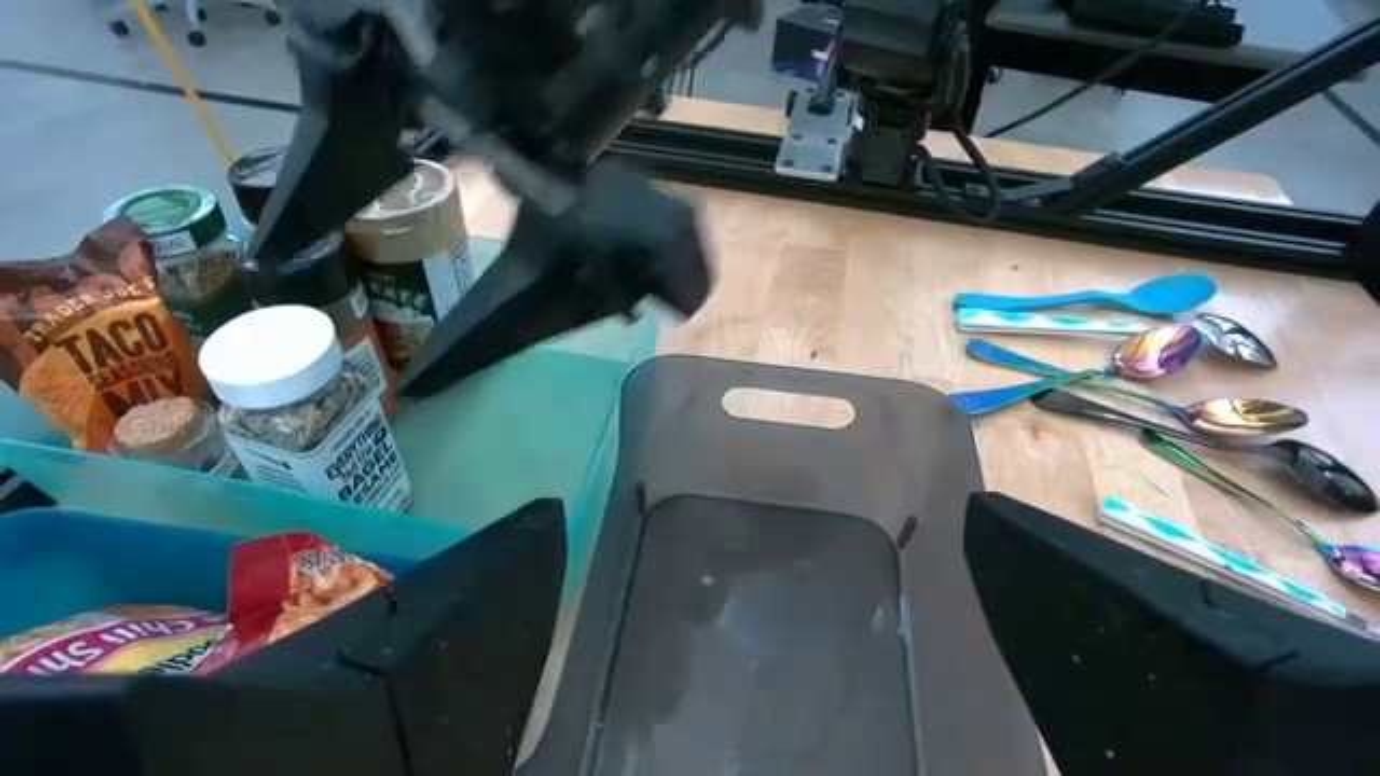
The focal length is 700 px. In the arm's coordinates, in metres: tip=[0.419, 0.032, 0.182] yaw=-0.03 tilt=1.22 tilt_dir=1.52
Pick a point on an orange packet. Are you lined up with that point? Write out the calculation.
Orange packet: pixel (115, 341)
Going straight down, the gripper lands: below the picture
Error right in the picture: about -0.246 m
Error up in the picture: about 0.162 m
Picture right, in the arm's axes = (cos(yaw), sin(yaw)) = (cos(-0.03), sin(-0.03)) = (1.000, -0.030)
Picture up, in the arm's axes = (-sin(yaw), cos(yaw)) = (0.030, 1.000)
Move = error right * picture right + error up * picture up = -0.246 * (1.000, -0.030) + 0.162 * (0.030, 1.000) = (-0.241, 0.169) m
Target = tip + move = (0.419, 0.032) + (-0.241, 0.169) = (0.178, 0.201) m
Length of the move = sqrt((-0.241)^2 + 0.169^2) = 0.294 m
Lined up (within 0.02 m)? 0.294 >= 0.02, so no
